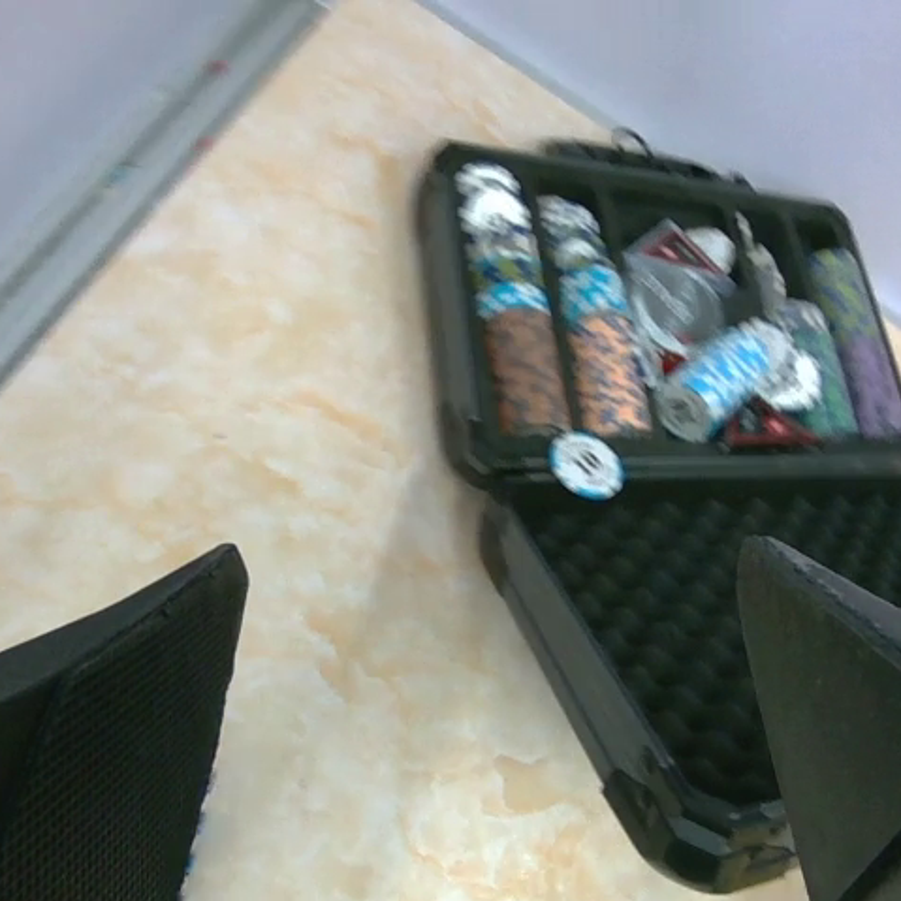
The fingertips would draw level with the case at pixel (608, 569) after a forward move of 13.7 centimetres.
The sideways correction needed to align the end effector with the case is 5.6 centimetres right.
